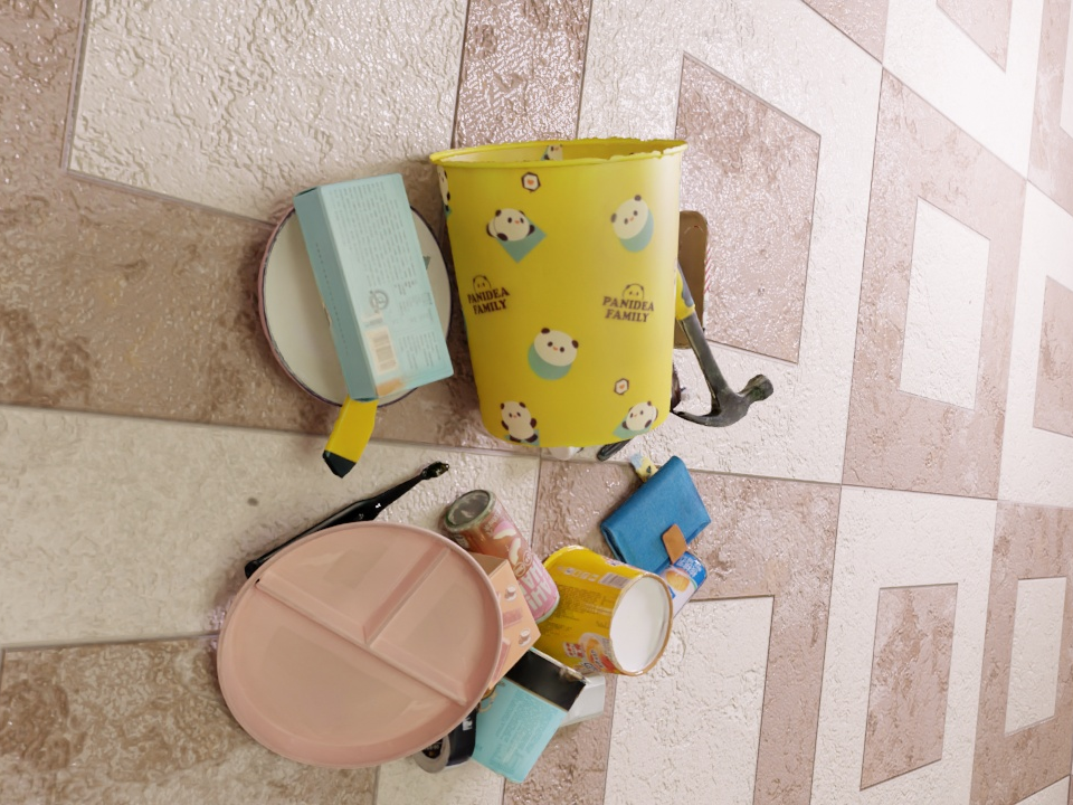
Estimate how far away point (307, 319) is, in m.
0.859
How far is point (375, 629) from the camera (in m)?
0.838
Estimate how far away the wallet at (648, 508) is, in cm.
120.6
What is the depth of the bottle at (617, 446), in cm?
114.2
